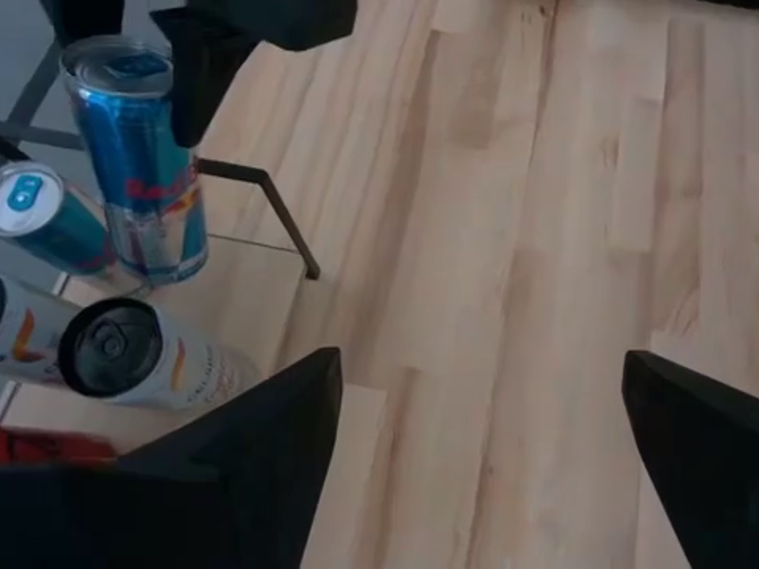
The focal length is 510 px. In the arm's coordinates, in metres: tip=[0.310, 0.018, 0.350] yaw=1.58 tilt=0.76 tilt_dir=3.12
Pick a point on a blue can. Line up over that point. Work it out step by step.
Blue can: at (32, 211)
Spot straight below the gripper: (452, 481)
Gap right in the image ≈ -0.265 m
Gap up in the image ≈ 0.145 m
Image right, in the arm's axes = (cos(yaw), sin(yaw)) = (cos(1.58), sin(1.58)) = (-0.009, 1.000)
Image up, in the arm's axes = (-sin(yaw), cos(yaw)) = (-1.000, -0.009)
Move = gap right · image right + gap up · image up = -0.265 · (-0.009, 1.000) + 0.145 · (-1.000, -0.009) = (-0.143, -0.266) m
New position = tip + move = (0.310, 0.018) + (-0.143, -0.266) = (0.167, -0.248) m
Length of the move = √((-0.143)² + (-0.266)²) = 0.302 m
Lined up before moving (within 0.02 m)? 0.302 ≥ 0.02, so no
